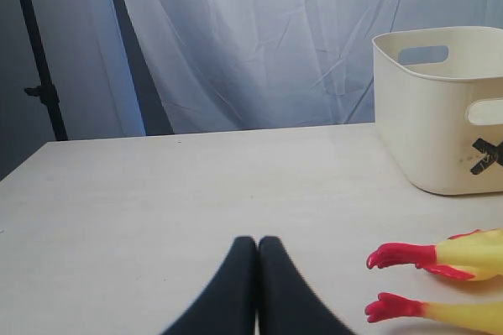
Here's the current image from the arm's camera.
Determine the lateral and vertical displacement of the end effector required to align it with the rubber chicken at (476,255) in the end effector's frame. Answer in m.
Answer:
Right 0.188 meters, then down 0.135 meters
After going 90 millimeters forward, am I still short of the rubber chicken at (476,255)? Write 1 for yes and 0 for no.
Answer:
1
